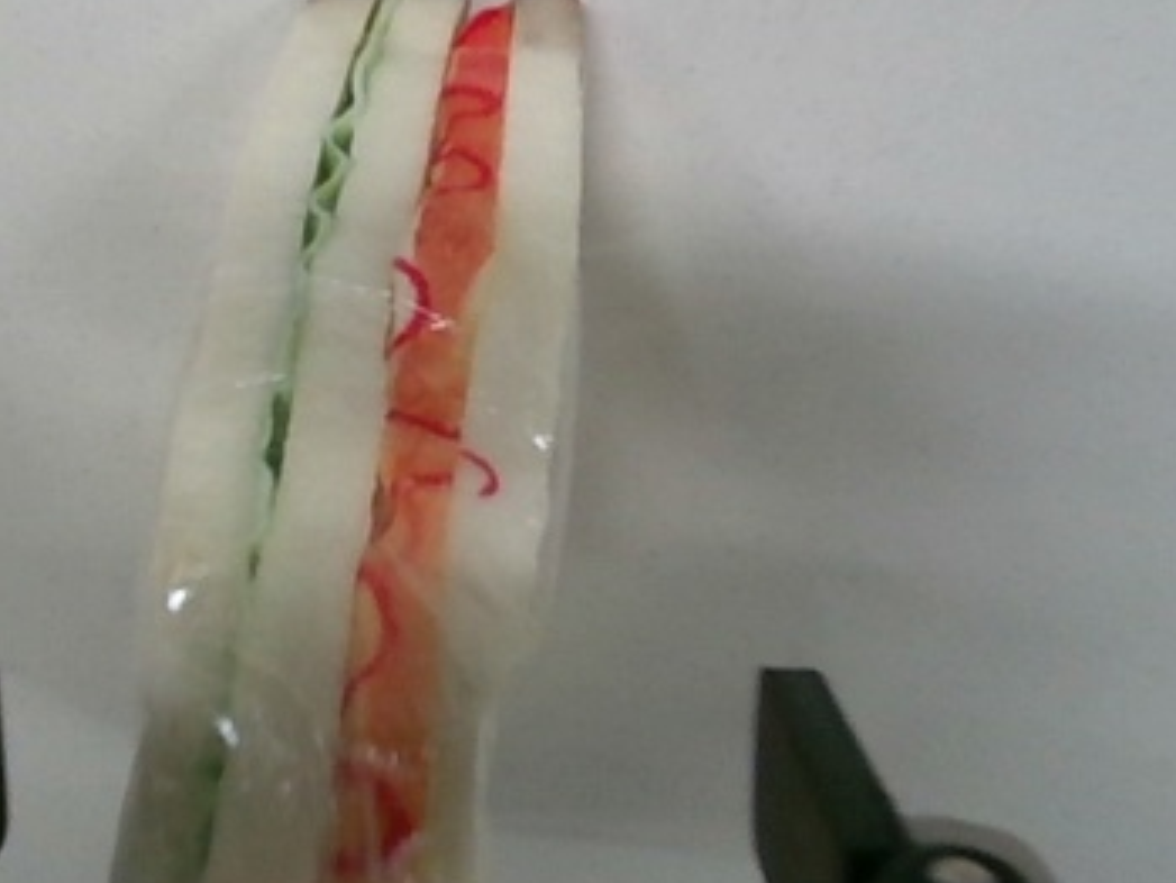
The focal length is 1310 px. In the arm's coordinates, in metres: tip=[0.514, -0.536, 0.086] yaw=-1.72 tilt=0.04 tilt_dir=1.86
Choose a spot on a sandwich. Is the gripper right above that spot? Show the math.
Sandwich: at (358, 520)
Where the gripper would land: (390, 688)
Error right in the image: about -0.003 m
Error up in the image: about 0.024 m
Image right, in the arm's axes = (cos(yaw), sin(yaw)) = (cos(-1.72), sin(-1.72)) = (-0.149, -0.989)
Image up, in the arm's axes = (-sin(yaw), cos(yaw)) = (0.989, -0.149)
Move = error right * image right + error up * image up = -0.003 * (-0.149, -0.989) + 0.024 * (0.989, -0.149) = (0.024, -0.001) m
Goal = tip + move = (0.514, -0.536) + (0.024, -0.001) = (0.538, -0.537) m
Length of the move = sqrt(0.024^2 + (-0.001)^2) = 0.024 m
Lined up (within 0.02 m)? 0.024 >= 0.02, so no
